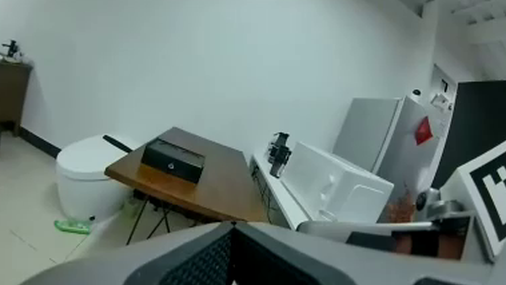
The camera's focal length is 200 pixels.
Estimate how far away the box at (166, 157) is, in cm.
76.4
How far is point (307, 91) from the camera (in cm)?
154.3
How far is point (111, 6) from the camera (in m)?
1.408
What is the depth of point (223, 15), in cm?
145.5
